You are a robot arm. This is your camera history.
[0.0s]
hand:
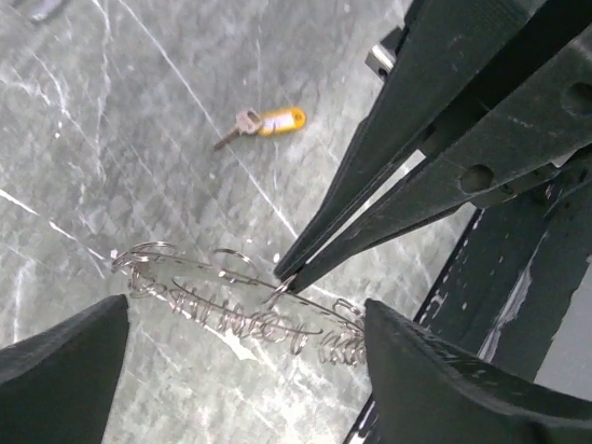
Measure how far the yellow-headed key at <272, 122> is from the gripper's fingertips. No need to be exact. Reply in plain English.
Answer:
Measured from the fingertips, the yellow-headed key at <272, 122> is 318 mm away.
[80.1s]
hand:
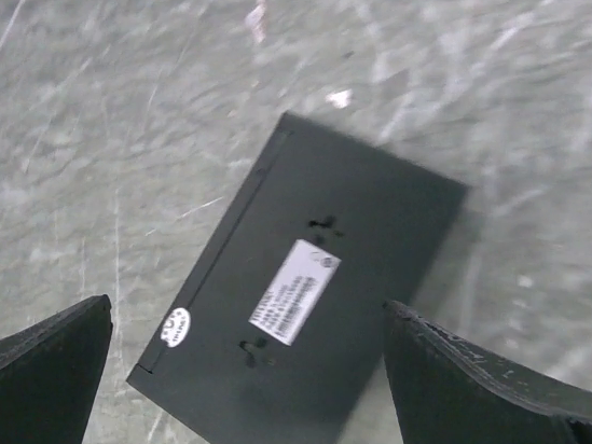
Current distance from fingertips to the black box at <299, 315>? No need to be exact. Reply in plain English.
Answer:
Measured from the fingertips, the black box at <299, 315> is 68 mm away.
